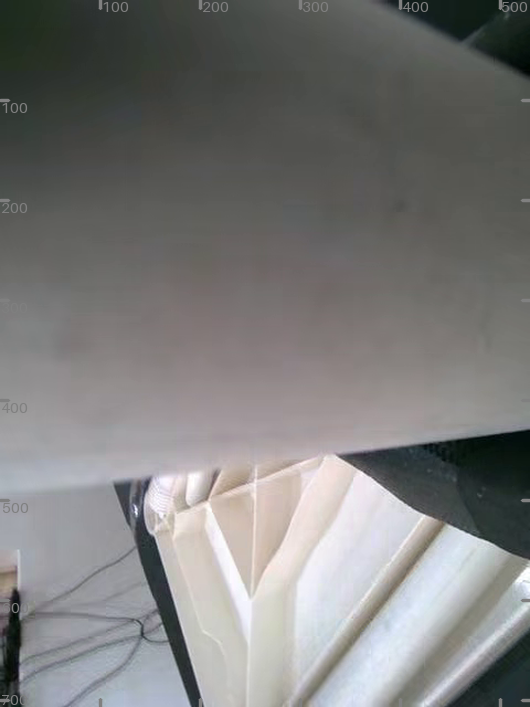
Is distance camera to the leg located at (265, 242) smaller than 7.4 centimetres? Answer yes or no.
Yes

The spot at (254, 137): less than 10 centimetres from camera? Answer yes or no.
Yes

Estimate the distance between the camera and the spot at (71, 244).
4.4 centimetres

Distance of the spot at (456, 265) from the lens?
6.1 centimetres

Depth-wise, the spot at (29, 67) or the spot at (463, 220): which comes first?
The spot at (29, 67)

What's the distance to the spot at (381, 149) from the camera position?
5.5 centimetres

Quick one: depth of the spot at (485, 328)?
6.4 centimetres

